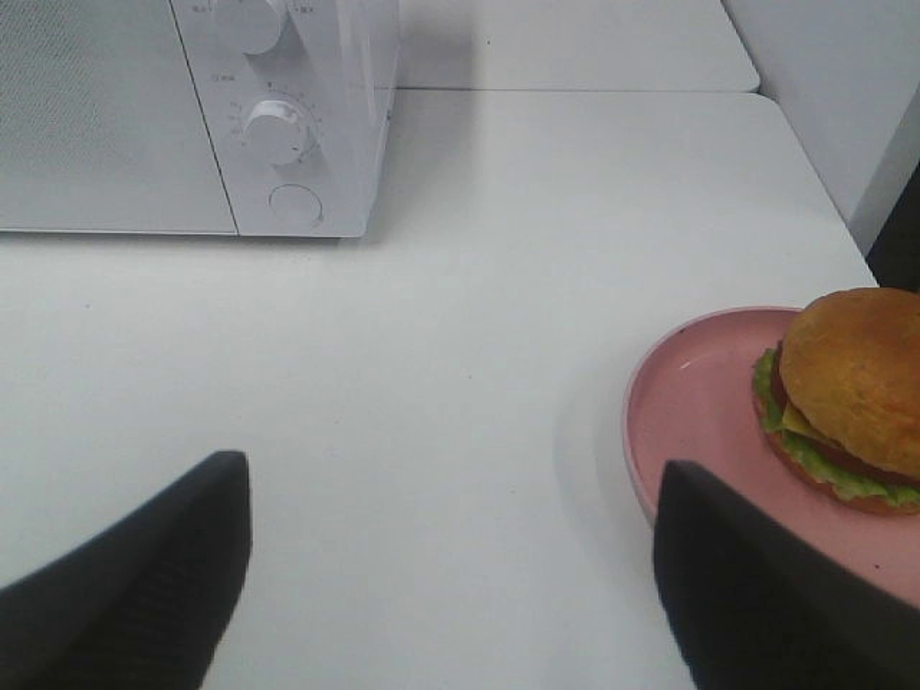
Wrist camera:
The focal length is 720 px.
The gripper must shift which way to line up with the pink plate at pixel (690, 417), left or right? Right.
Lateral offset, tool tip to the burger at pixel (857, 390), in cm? 17.9 centimeters right.
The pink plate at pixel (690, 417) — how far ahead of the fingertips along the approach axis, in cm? 25.9 centimeters.
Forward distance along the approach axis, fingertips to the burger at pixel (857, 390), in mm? 183 millimeters.
